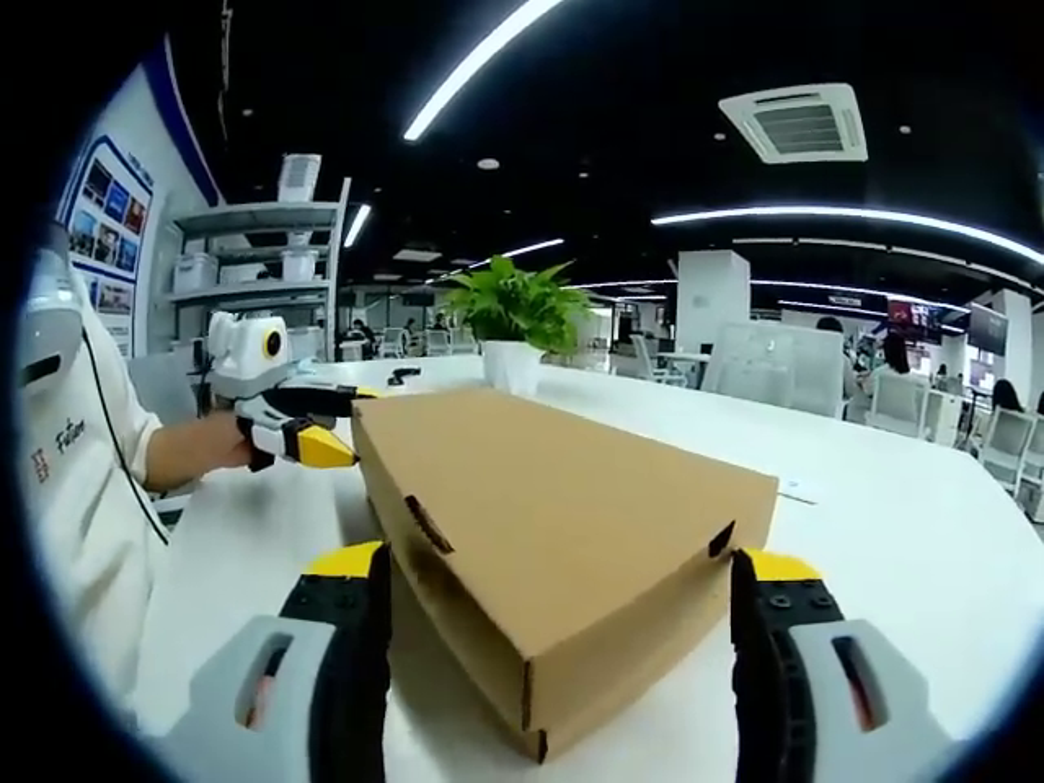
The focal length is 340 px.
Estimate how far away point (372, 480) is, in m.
0.186
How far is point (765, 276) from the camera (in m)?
4.680
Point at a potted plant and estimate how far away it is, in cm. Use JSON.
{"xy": [519, 314], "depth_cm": 75.7}
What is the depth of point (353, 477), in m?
0.330
